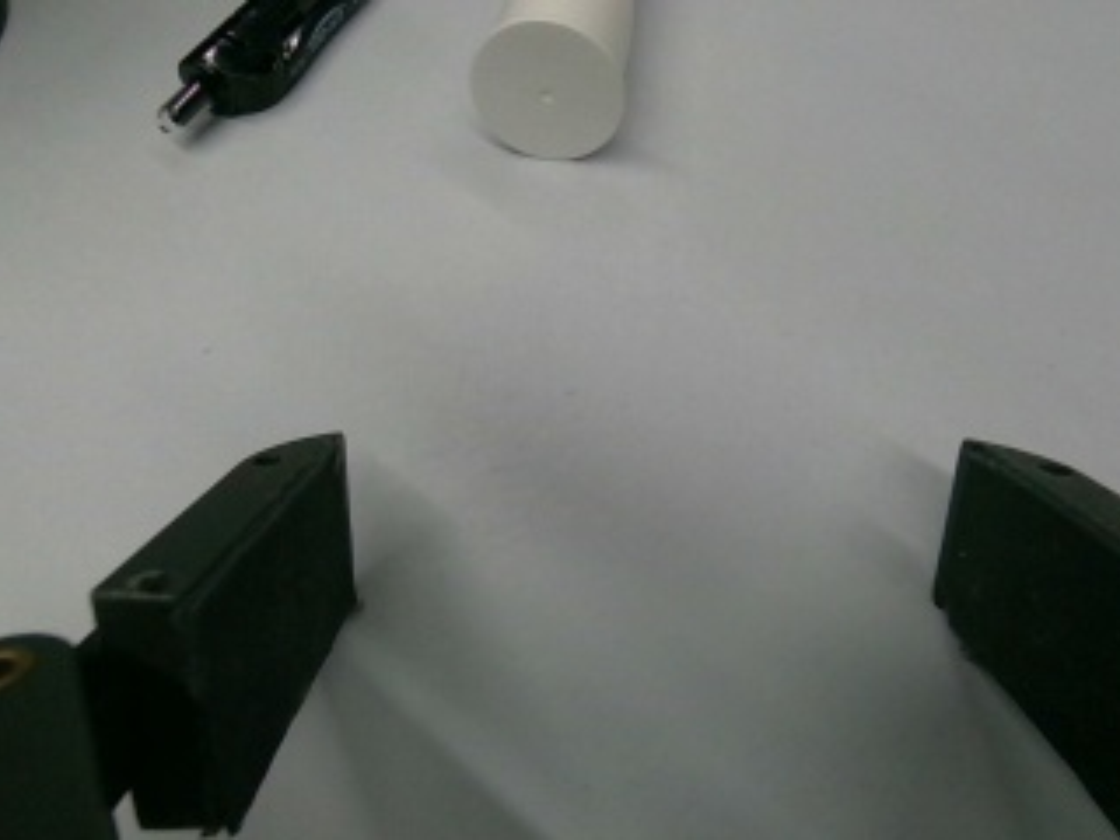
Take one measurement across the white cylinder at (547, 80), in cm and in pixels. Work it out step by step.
True span ≈ 2.5 cm
Endpoints: (474, 80), (624, 80)
Apparent span = 624 - 474 = 150 px
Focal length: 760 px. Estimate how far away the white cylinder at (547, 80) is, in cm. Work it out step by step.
Distance from the camera = focal length * true span / apparent span = 760 * 2.5 / 150 = 12.7 cm
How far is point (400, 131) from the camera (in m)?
0.144
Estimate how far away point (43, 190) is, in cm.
13.7
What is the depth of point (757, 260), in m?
0.128
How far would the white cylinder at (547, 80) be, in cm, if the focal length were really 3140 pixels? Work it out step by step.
Distance from the camera = focal length * true span / apparent span = 3140 * 2.5 / 150 = 52.3 cm
